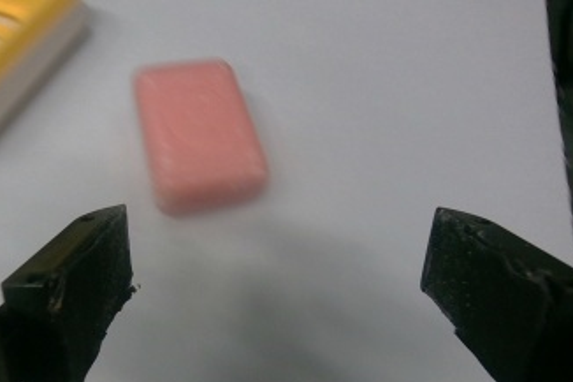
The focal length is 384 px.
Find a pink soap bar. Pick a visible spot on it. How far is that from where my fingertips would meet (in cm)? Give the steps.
Where the fingertips would meet: pixel (268, 233), depth: about 11.2 cm
Pink soap bar: pixel (203, 134), depth: about 17.2 cm
Forward = object depth - fingertip depth = 17.2 - 11.2 = 6.0 cm
Right of the fingertips: about -2.5 cm
Down from the fingertips: about -4.1 cm
Distance = sqrt(forward^2 + right^2 + down^2) = sqrt(6.0^2 + (-2.5)^2 + (-4.1)^2) = 7.7 cm
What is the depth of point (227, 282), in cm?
17.2
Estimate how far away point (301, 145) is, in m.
0.21
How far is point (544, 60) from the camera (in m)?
0.27
